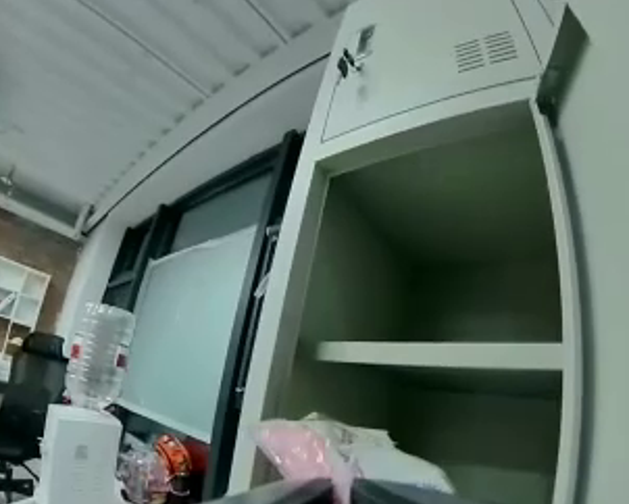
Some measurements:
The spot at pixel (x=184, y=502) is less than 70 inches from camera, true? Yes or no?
Yes

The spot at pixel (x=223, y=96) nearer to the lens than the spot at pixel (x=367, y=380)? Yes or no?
No

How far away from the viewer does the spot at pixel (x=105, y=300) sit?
123.1 inches

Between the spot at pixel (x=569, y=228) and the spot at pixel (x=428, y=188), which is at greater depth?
The spot at pixel (x=428, y=188)

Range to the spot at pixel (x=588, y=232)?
6.4 inches

